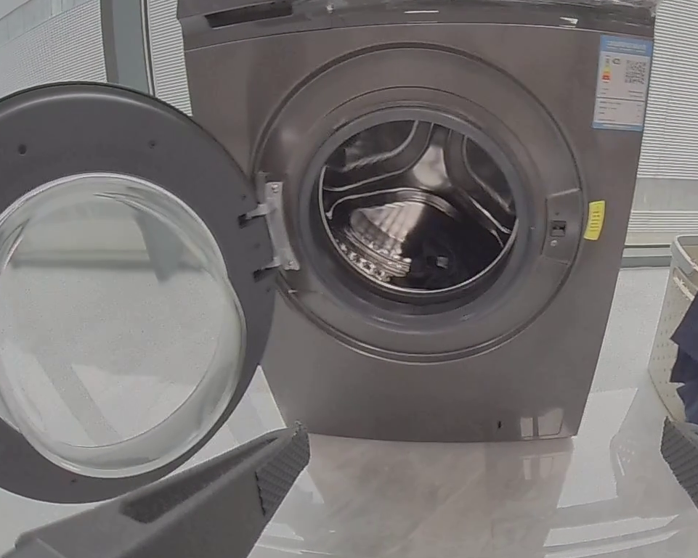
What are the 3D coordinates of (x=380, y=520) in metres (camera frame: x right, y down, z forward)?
(0.030, 0.414, 0.598)

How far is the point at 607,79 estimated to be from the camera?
309 millimetres

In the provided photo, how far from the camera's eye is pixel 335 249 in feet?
1.980

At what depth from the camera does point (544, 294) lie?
0.476 m

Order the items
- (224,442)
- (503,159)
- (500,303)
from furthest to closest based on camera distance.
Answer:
(224,442) → (500,303) → (503,159)

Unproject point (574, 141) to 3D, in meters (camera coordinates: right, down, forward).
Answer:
(0.251, -0.160, 0.358)

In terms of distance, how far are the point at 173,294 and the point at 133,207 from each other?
0.348 feet

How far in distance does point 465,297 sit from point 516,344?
0.348 feet

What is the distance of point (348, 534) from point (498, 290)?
0.479 metres

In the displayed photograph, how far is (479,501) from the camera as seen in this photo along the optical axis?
58.1cm

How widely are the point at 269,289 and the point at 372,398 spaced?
0.913ft

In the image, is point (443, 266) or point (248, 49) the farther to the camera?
point (443, 266)

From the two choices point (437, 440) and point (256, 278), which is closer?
point (256, 278)

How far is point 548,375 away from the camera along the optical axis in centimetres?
54.5

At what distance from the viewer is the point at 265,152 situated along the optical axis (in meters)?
0.490

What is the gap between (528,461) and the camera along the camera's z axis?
617 mm

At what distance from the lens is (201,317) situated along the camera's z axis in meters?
0.466

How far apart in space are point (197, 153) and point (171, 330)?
0.652 feet

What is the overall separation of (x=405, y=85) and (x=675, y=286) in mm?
634

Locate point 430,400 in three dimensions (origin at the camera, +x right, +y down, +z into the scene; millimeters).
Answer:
(131, 212, 633)

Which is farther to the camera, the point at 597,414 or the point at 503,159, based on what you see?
the point at 597,414

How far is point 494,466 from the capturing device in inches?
24.76

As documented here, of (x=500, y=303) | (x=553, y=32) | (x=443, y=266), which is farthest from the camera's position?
(x=443, y=266)
